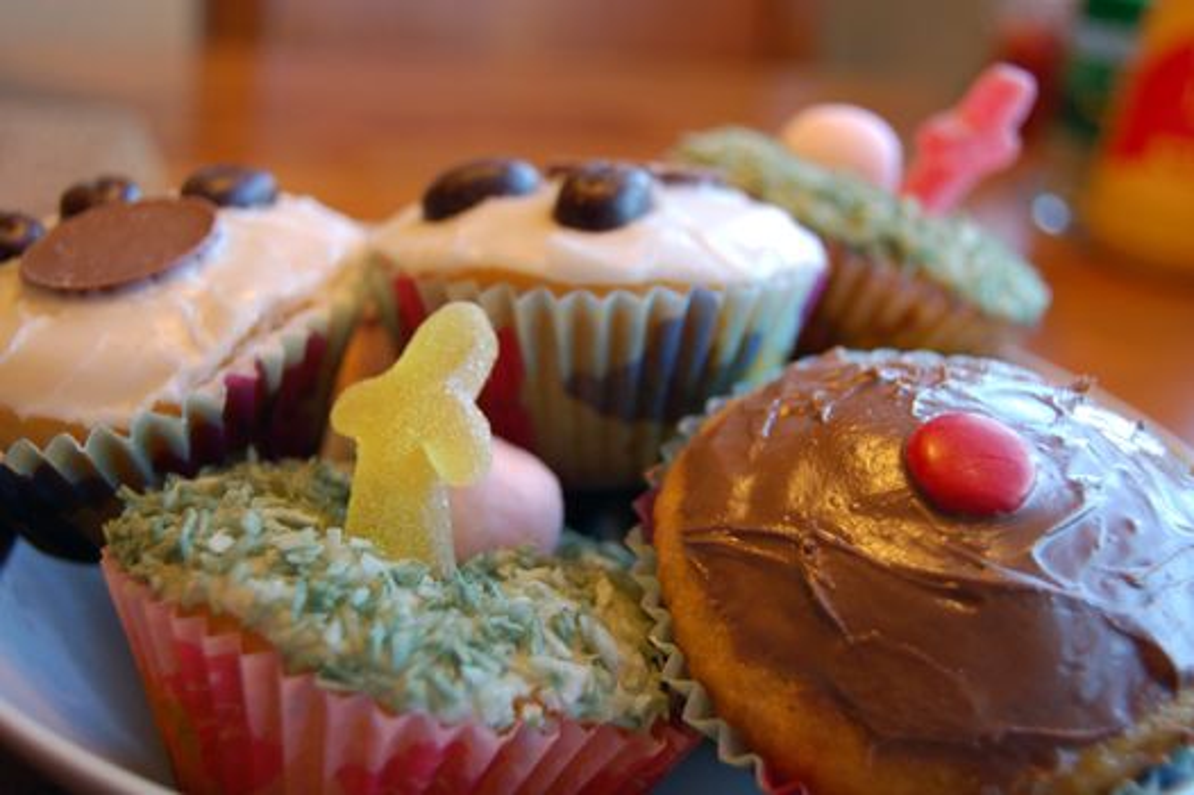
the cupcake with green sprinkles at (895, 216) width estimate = 67 mm
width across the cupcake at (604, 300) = 66 mm
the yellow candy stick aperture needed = 21 mm
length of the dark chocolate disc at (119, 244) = 29 mm
